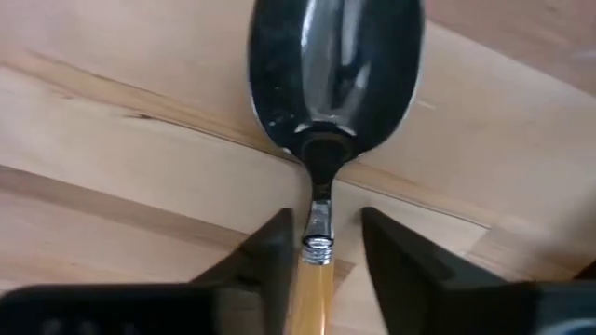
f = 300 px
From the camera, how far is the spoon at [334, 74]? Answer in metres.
Roughly 0.08 metres.

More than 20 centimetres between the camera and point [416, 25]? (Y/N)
N

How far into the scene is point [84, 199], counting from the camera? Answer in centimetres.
About 11 centimetres from the camera.

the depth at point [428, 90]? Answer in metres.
It's about 0.08 metres away.

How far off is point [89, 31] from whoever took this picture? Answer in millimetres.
Roughly 79 millimetres from the viewpoint.

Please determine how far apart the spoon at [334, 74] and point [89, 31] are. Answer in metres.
Roughly 0.07 metres.

